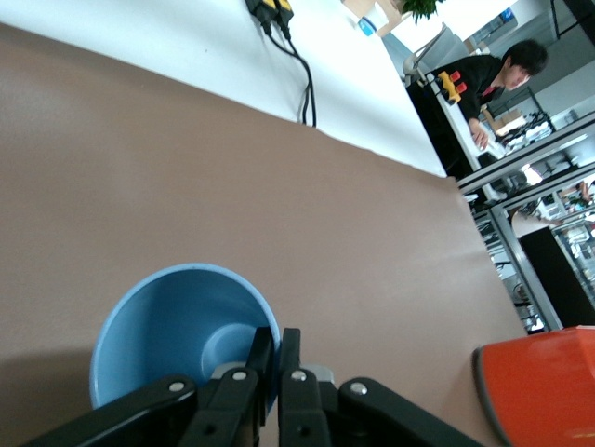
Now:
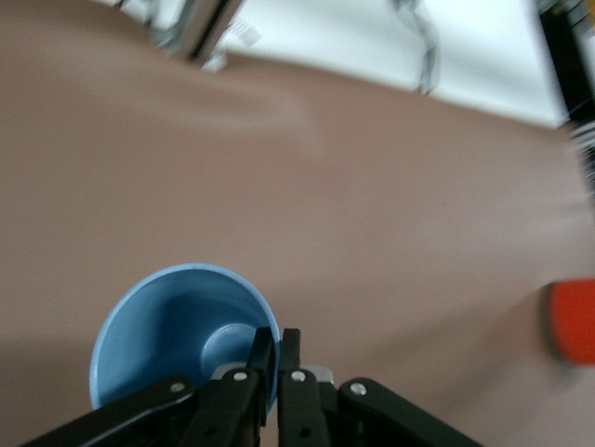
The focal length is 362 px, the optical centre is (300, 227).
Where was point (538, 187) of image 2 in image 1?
[443, 238]
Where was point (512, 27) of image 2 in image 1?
[390, 82]
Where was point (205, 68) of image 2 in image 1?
out of view
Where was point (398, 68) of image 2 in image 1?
[272, 95]
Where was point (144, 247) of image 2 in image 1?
out of view
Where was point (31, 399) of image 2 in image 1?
out of view
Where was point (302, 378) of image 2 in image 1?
on the gripper
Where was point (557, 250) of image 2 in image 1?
[473, 307]
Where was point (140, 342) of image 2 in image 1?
moved
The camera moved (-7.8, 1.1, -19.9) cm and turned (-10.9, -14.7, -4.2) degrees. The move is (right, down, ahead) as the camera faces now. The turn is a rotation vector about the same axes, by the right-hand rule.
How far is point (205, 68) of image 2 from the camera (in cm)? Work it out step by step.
Match in image 1: out of view, so can't triangulate
Depth by eye ≈ 43.2 cm
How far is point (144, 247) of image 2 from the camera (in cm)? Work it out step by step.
Match in image 1: out of view, so can't triangulate
Depth by eye ≈ 34.8 cm
